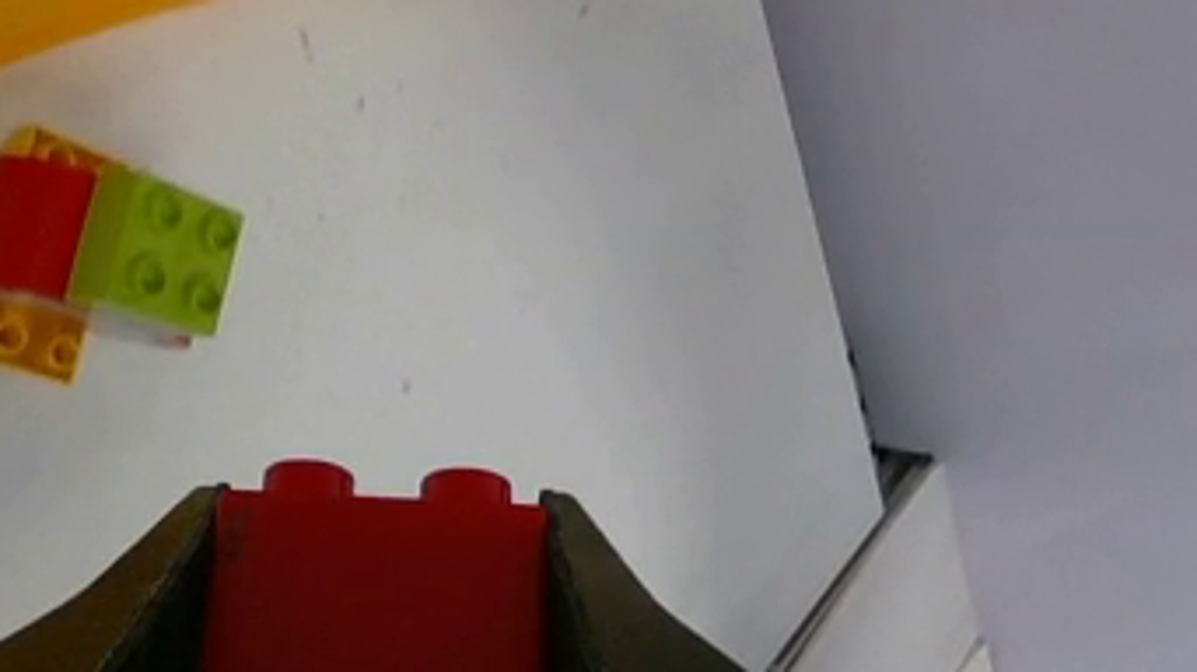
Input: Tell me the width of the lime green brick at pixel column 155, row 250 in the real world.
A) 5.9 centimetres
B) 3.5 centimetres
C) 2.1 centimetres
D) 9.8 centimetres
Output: B
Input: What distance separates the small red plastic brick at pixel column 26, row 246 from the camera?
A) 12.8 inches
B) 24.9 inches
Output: A
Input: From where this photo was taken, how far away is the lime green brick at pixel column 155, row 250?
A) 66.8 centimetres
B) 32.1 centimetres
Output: B
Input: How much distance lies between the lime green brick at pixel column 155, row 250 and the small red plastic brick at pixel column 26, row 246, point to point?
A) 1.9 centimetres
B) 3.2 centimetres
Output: B
